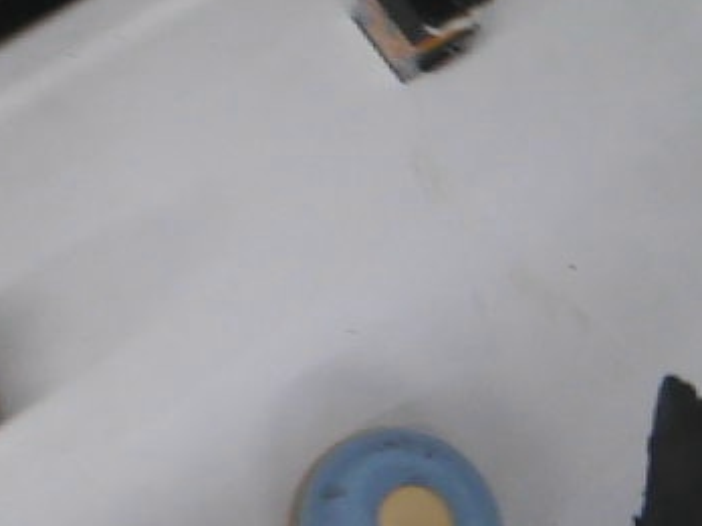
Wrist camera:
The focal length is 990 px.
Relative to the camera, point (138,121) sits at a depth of 33.5 centimetres.
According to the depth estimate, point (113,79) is 33.9 centimetres from the camera.
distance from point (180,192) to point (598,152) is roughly 14.7 centimetres
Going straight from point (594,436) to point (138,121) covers 18.2 centimetres.
